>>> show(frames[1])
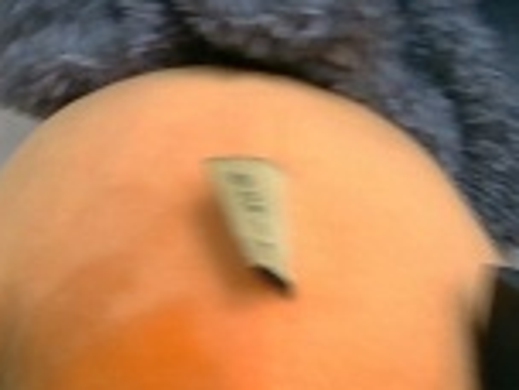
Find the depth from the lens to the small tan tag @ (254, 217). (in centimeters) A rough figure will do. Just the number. 9
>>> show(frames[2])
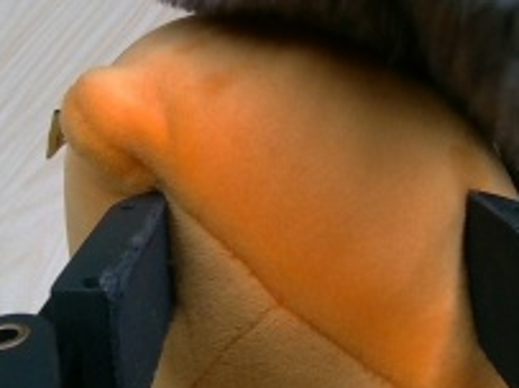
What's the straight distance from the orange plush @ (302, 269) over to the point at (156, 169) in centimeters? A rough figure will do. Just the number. 3
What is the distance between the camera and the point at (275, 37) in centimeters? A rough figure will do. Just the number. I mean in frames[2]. 10
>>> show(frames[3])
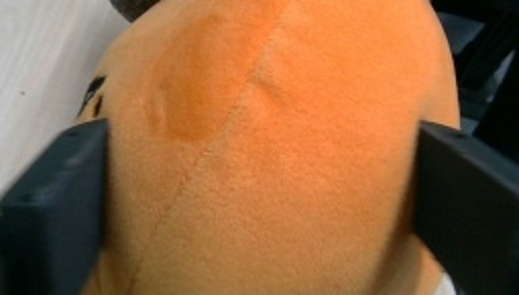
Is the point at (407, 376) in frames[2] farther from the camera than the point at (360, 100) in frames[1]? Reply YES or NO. NO
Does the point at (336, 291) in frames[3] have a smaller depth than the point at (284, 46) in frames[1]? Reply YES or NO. YES
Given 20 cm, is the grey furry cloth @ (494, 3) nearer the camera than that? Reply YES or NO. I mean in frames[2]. YES
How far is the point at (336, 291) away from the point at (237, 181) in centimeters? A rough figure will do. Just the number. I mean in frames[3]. 3
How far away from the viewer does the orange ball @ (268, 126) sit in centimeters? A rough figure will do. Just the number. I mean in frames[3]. 8
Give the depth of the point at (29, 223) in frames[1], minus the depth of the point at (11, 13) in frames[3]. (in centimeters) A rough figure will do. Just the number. -12
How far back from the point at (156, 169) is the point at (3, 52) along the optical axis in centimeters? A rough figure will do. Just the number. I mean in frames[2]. 23
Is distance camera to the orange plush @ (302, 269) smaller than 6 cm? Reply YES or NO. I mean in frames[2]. NO
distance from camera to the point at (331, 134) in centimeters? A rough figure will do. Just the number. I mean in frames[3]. 8
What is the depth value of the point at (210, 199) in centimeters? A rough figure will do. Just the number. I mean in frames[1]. 10
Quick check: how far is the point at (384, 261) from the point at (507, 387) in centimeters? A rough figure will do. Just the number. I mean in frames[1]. 2
